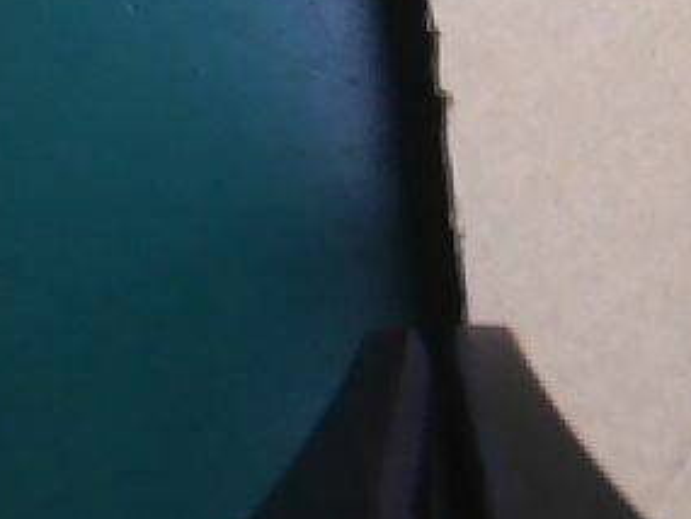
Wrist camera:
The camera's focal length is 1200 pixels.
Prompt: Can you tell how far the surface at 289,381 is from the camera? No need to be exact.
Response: ~21 cm.

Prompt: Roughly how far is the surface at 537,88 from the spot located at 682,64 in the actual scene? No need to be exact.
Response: ~3 cm.

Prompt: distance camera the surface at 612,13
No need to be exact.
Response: ~21 cm.

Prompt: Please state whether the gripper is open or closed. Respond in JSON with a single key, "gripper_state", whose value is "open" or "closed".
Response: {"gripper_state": "closed"}

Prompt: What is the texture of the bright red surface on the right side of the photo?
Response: The surface there is beige, not red; it looks slightly grainy.

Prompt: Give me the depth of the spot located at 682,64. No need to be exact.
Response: ~21 cm.

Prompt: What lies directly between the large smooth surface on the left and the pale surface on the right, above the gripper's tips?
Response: A dark, narrow strip.

